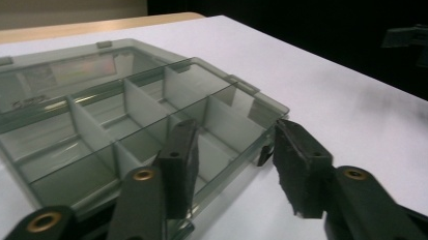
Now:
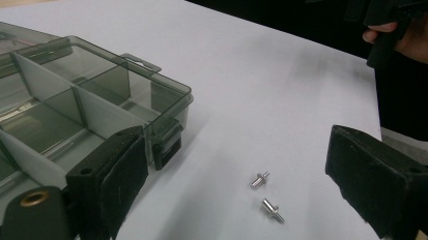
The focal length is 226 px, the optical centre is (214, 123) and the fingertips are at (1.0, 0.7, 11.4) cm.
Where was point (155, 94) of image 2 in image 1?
[255, 109]
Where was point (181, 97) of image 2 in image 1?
[279, 115]
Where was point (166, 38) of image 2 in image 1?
[248, 63]
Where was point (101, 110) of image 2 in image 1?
[224, 115]
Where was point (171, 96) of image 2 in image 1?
[269, 113]
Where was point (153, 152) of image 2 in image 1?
[262, 152]
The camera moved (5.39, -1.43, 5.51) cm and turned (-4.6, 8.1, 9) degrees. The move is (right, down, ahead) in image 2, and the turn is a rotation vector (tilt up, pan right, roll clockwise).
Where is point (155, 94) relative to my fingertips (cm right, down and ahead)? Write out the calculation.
In image 1: (255, 109)
Lens distortion: small
Corrected for the turn = (255, 109) rotated by (4.6, -8.1, -9) degrees = (219, 87)
Parallax in x = 219 - 155 = 64 px
Pixels from centre = 219 - 214 = 5 px
Depth = (focal length * move right - pixels from centre * move ahead) / parallax = (226 * 5.39 - 5 * 5.51) / 64 = (1218.14 - 27.55) / 64 = 1190.59 / 64 = 18.6 cm
Right of the camera = (x - centre x) * depth / focal length = (155 - 214) * 18.6 / 226 = -4.9 cm
Down from the camera = (y - centre y) * depth / focal length = (94 - 123) * 18.6 / 226 = -2.4 cm
From the fingertips = (right, down, depth) - fingertips = (-4.9, -2.4, 18.6) - (1.0, 0.7, 11.4) = (-5.9, -3.1, 7.2) cm
Would the fingertips close on that exact spot? no
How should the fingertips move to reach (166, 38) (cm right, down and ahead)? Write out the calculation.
In image 1: (248, 63)
Lens distortion: small
Corrected for the turn = (248, 63) rotated by (4.6, -8.1, -9) degrees = (205, 42)
Parallax in x = 205 - 166 = 39 px
Pixels from centre = 205 - 214 = -9 px
Depth = (focal length * move right - pixels from centre * move ahead) / parallax = (226 * 5.39 - (-9) * 5.51) / 39 = (1218.14 - (-49.59)) / 39 = 1267.73 / 39 = 32.5 cm
Right of the camera = (x - centre x) * depth / focal length = (166 - 214) * 32.5 / 226 = -6.9 cm
Down from the camera = (y - centre y) * depth / focal length = (38 - 123) * 32.5 / 226 = -12.2 cm
From the fingertips = (right, down, depth) - fingertips = (-6.9, -12.2, 32.5) - (1.0, 0.7, 11.4) = (-7.9, -12.9, 21.1) cm
Would the fingertips close on that exact spot? no
